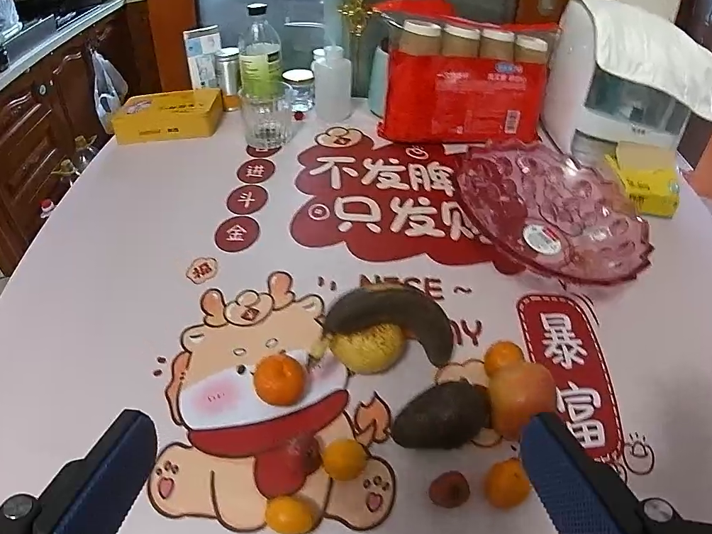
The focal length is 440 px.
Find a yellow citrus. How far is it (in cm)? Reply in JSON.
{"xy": [368, 347], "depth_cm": 35.3}
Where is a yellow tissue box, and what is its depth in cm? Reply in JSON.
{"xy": [644, 176], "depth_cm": 54.3}
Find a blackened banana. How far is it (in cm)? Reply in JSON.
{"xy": [389, 311], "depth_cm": 34.5}
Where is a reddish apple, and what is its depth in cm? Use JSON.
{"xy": [520, 396], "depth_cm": 31.5}
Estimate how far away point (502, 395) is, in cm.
32.3
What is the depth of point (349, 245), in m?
0.497
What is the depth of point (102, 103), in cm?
154.2
